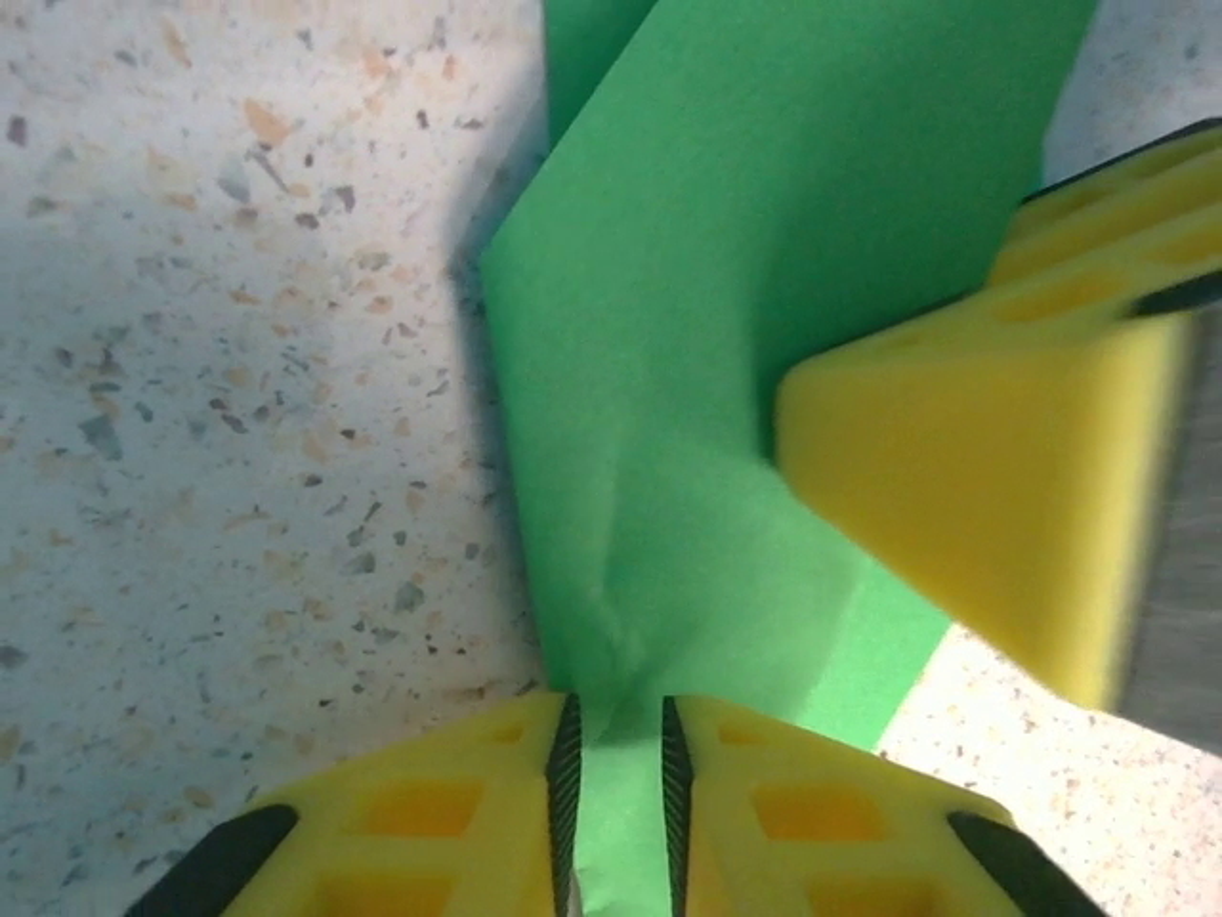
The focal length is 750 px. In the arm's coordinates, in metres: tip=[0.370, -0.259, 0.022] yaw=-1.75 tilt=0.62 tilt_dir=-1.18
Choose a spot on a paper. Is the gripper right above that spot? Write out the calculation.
Paper: at (764, 287)
Going straight down, the gripper lands at: (593, 706)
Error right in the image ≈ 0.020 m
Error up in the image ≈ 0.054 m
Image right, in the arm's axes = (cos(yaw), sin(yaw)) = (cos(-1.75), sin(-1.75)) = (-0.178, -0.984)
Image up, in the arm's axes = (-sin(yaw), cos(yaw)) = (0.984, -0.178)
Move = error right · image right + error up · image up = 0.020 · (-0.178, -0.984) + 0.054 · (0.984, -0.178) = (0.050, -0.029) m
New position = tip + move = (0.370, -0.259) + (0.050, -0.029) = (0.420, -0.288) m
Distance to move = √(0.050² + (-0.029)²) = 0.058 m
Lined up (within 0.02 m)? 0.058 ≥ 0.02, so no
